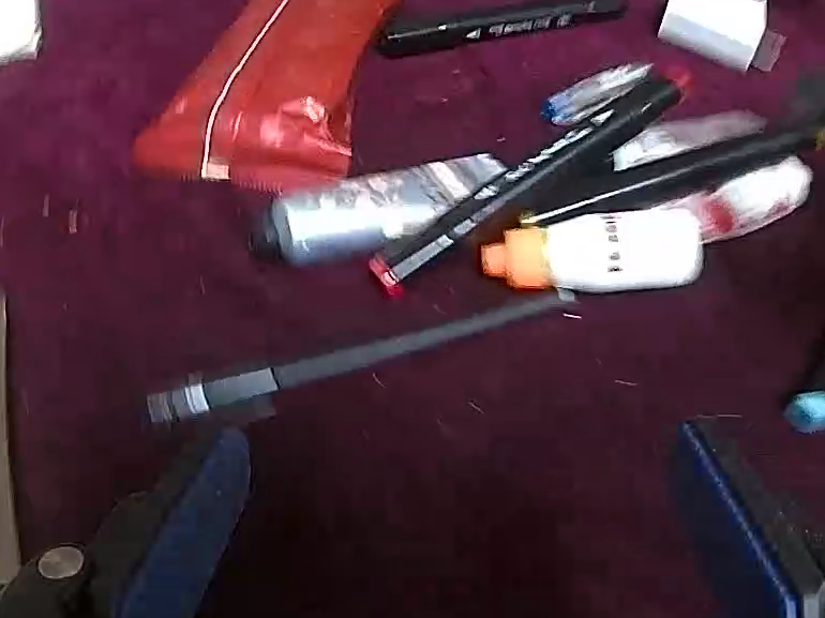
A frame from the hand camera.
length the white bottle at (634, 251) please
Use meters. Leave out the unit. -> 0.079
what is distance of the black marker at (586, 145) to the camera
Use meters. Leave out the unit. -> 0.237
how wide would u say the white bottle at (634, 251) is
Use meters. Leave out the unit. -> 0.025
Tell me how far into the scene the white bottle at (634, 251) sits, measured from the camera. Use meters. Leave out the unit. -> 0.217
